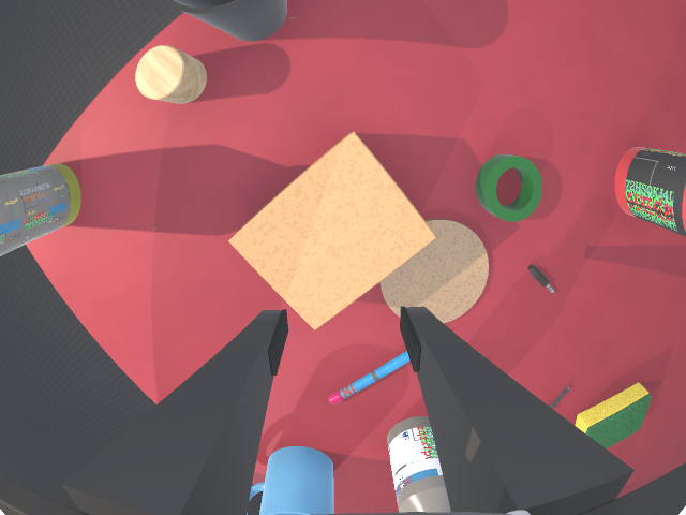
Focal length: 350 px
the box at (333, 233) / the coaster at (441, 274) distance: 106 mm
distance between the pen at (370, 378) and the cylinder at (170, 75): 275 mm
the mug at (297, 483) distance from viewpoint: 285 mm
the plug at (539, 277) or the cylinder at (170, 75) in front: The cylinder
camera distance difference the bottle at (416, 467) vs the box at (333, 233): 59 mm
